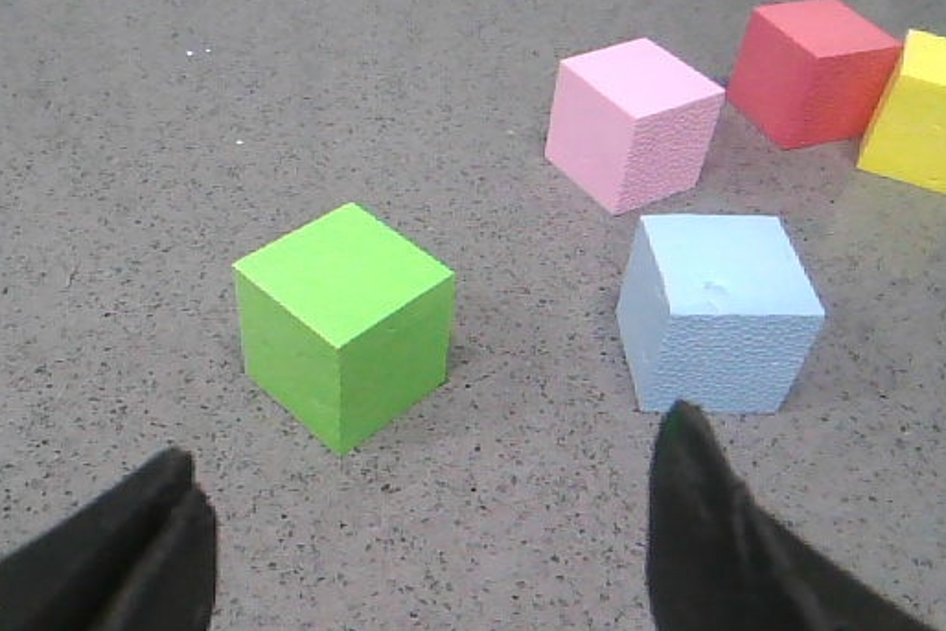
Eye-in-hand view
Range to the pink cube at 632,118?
44.2cm.
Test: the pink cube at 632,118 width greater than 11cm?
No.
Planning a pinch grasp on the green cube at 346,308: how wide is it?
8.9cm.
